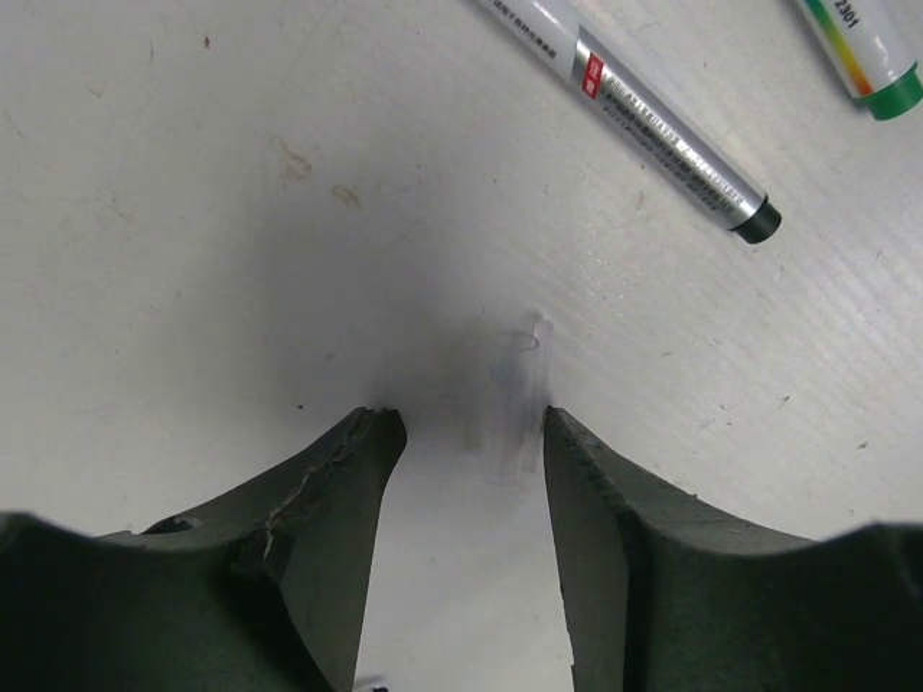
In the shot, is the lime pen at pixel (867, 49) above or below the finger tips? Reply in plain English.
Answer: In the shot, the lime pen at pixel (867, 49) is above the finger tips.
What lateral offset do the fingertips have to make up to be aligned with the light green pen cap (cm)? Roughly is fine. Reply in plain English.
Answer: Approximately 8 centimetres to the right.
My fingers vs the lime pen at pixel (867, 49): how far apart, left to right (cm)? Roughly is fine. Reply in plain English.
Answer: Roughly 8 centimetres to the right.
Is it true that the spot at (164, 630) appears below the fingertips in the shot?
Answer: Yes.
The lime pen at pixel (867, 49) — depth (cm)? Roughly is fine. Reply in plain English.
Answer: It's roughly 10 centimetres from the lens.
